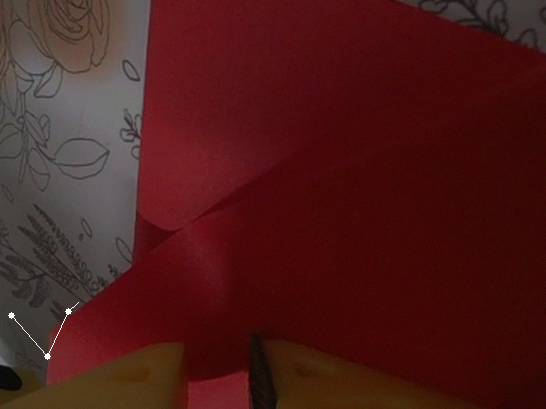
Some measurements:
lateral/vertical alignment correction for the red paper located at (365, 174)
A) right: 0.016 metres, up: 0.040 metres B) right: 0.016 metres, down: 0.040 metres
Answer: A
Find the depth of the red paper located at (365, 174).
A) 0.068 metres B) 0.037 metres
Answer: A
